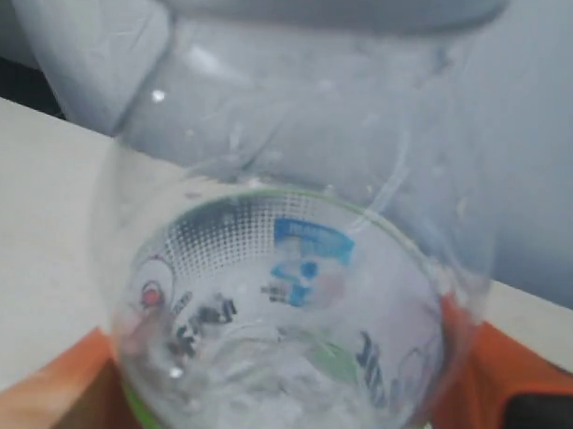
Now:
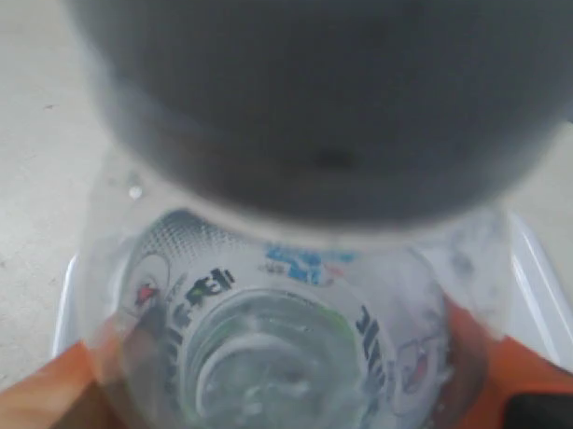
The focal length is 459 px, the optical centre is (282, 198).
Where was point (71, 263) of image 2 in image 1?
hidden
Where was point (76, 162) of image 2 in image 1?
[32, 325]
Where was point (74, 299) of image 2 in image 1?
hidden
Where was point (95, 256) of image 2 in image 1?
hidden
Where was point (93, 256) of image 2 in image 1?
hidden
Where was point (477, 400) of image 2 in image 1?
on the gripper
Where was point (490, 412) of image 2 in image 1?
on the gripper
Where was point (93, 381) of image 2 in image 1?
on the gripper
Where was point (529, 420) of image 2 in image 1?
on the gripper
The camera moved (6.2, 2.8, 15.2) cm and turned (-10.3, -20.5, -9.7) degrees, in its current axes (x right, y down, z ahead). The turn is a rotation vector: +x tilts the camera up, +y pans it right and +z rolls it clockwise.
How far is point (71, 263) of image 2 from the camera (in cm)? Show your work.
Same point in image 1: hidden, so can't triangulate
Estimated depth ≈ 24.6 cm
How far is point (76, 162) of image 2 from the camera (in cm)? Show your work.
Same point in image 1: (32, 325)
Lens distortion: small
Corrected for the turn = (32, 325) rotated by (10.3, 20.5, 9.7) degrees = (212, 205)
Shift in x = 212 - 76 = 136 px
Pixels from centre = 212 - 282 = -70 px
Depth = (focal length · move right - pixels from centre · move ahead) / shift = (459 · 6.2 - (-70) · 15.2) / 136 = (2845.8 - (-1064)) / 136 = 3909.8 / 136 = 28.7 cm
